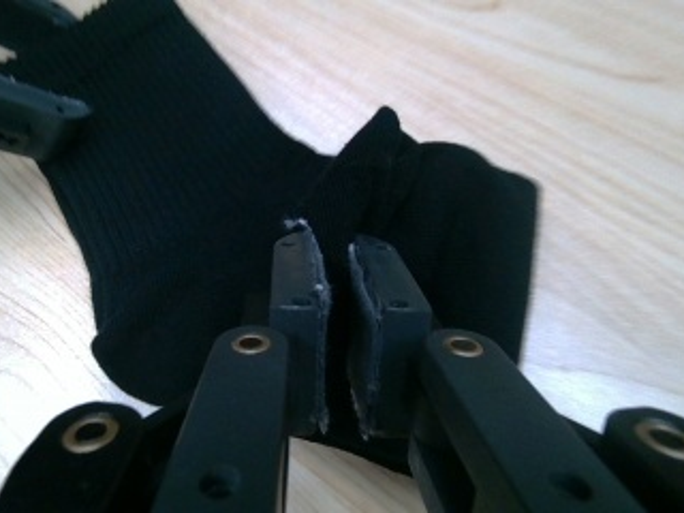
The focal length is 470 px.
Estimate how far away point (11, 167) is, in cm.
17.2
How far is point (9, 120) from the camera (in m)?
0.145
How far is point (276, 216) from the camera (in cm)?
14.8
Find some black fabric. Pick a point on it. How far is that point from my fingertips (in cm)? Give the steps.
Where the fingertips would meet: pixel (328, 283), depth: about 11.2 cm
Black fabric: pixel (180, 182), depth: about 15.9 cm
Ahead = object depth - fingertip depth = 15.9 - 11.2 = 4.7 cm
Right of the fingertips: about -4.7 cm
Down from the fingertips: about -3.2 cm
Straight-line distance = sqrt(ahead^2 + right^2 + down^2) = sqrt(4.7^2 + (-4.7)^2 + (-3.2)^2) = 7.4 cm
